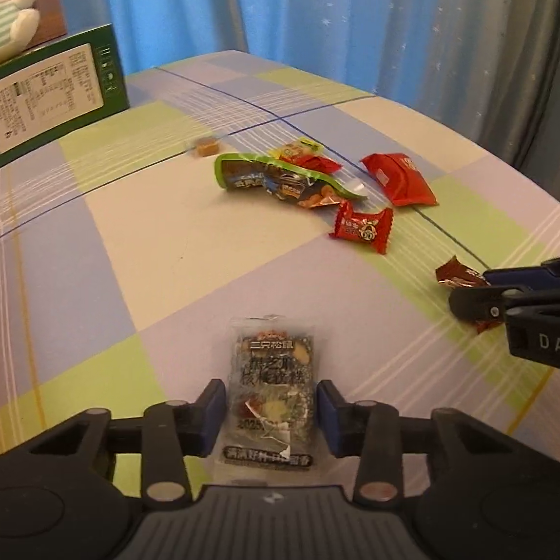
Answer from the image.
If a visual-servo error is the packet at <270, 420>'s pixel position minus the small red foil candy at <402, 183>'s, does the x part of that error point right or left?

left

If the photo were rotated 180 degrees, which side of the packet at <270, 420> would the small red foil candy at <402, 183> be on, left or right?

left

